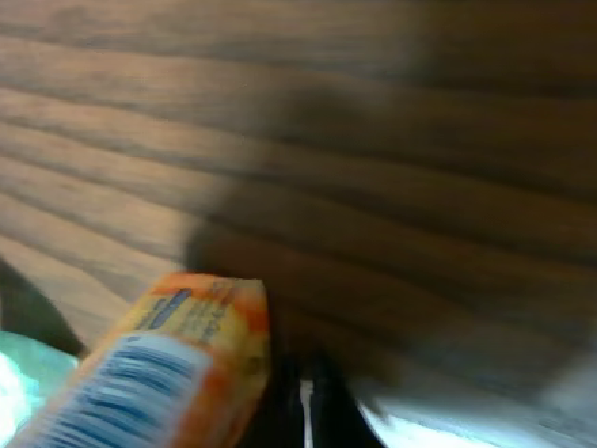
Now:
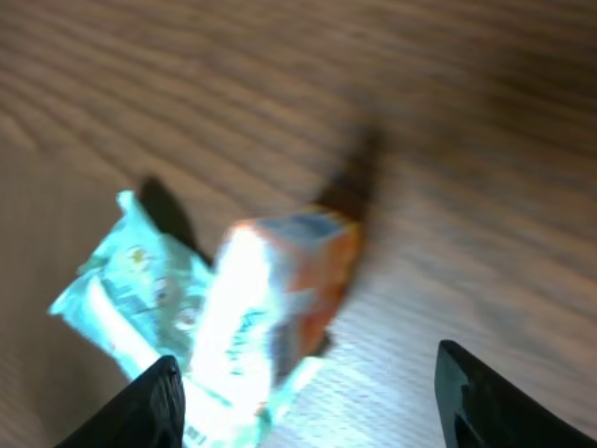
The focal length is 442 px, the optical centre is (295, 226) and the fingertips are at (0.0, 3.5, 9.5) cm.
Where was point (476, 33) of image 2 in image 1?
out of view
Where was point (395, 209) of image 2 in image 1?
[304, 243]
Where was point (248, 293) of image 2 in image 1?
out of view
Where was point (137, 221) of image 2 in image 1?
out of view
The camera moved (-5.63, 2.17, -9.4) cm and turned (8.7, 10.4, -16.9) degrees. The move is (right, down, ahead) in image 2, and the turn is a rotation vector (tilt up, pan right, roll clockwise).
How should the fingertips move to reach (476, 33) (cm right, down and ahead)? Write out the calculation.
In image 1: out of view, so can't triangulate
Depth by eye ≈ 16.2 cm
Right of the camera = (x - centre x) × depth / focal length = (476 - 295) × 16.2 / 442 = 6.6 cm
Down from the camera = (y - centre y) × depth / focal length = (33 - 226) × 16.2 / 442 = -7.1 cm
Offset = (right, down, depth) - fingertips = (6.6, -7.1, 16.2) - (0.0, 3.5, 9.5) = (6.6, -10.6, 6.7) cm
Would closing now pinch that exact spot? no
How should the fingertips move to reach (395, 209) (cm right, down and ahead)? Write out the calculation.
In image 1: (304, 243)
Lens distortion: small
Without the rotation = (304, 243) rotated by (-8.7, -10.4, 16.9) degrees = (208, 301)
Disparity in x = 208 - 395 = -187 px
Pixels from centre = 208 - 295 = -87 px
Depth = (focal length × move right - pixels from centre × move ahead) / disparity = (442 × (-5.63) - (-87) × (-9.4)) / (-187) = (-2488.46 - 817.8) / (-187) = -3306.26 / (-187) = 17.7 cm
Right of the camera = (x - centre x) × depth / focal length = (395 - 295) × 17.7 / 442 = 4.0 cm
Down from the camera = (y - centre y) × depth / focal length = (209 - 226) × 17.7 / 442 = -0.7 cm
Offset = (right, down, depth) - fingertips = (4.0, -0.7, 17.7) - (0.0, 3.5, 9.5) = (4.0, -4.2, 8.2) cm
Would closing now pinch that exact spot? no
